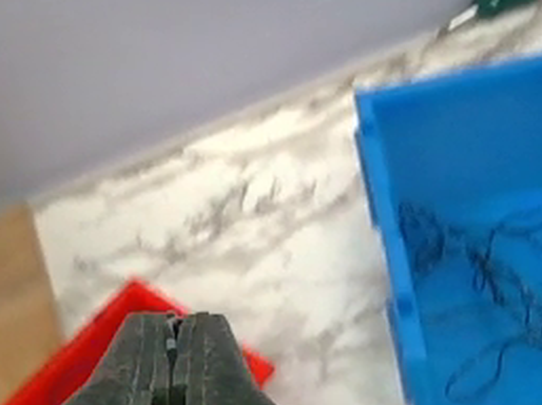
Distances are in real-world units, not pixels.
Input: Can you measure pixel x=41, y=26 to pixel x=180, y=237? Tell me briefly.
Output: approx 193 mm
Input: Estimate the camera's range to pixel x=22, y=49. Answer in a sentence.
Output: That's 631 mm.
Input: Estimate the camera's range to pixel x=180, y=237. Tell me briefly.
Output: 637 mm.
Input: Distance from camera to pixel x=484, y=321: does it exceed 300 mm?
Output: yep
Input: I need to know if pixel x=36, y=321 is closer than 1000 mm to the camera.
Output: yep
